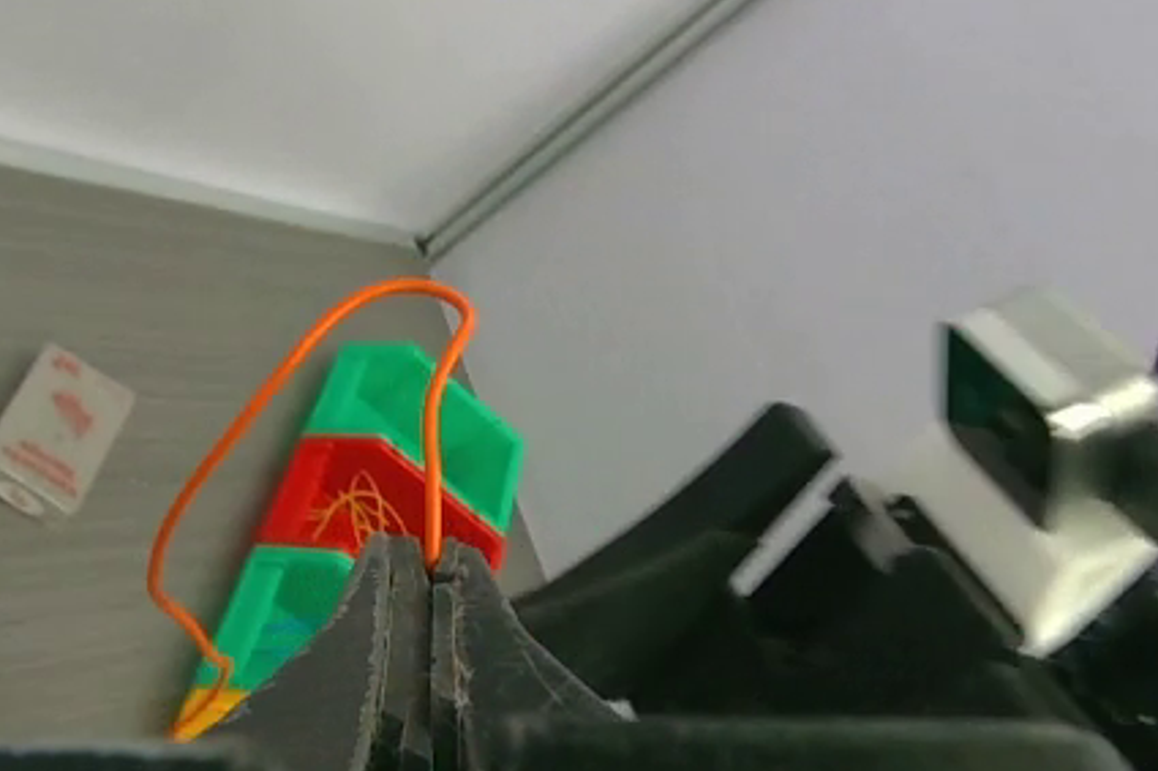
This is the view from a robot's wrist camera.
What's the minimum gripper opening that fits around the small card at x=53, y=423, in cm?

About 7.1 cm.

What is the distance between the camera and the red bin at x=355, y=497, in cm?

About 85.1 cm.

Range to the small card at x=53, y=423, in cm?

About 69.6 cm.

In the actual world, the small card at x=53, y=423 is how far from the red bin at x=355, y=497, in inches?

About 9.7 in.

